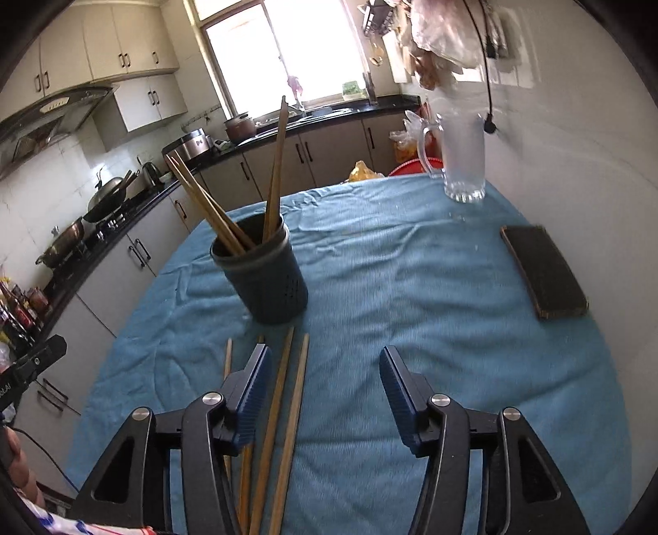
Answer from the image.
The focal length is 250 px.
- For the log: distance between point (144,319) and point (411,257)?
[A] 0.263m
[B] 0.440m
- [B] 0.440m
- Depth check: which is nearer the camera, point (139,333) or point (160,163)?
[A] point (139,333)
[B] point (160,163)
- [A] point (139,333)
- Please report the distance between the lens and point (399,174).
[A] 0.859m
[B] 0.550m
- [A] 0.859m
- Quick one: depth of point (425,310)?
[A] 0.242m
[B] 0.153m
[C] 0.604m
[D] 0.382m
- [A] 0.242m
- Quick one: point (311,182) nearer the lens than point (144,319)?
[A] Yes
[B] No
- [B] No
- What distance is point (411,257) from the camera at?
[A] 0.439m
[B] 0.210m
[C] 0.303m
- [C] 0.303m
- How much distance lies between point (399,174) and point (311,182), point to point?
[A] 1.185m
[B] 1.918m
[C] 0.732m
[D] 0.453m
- [C] 0.732m
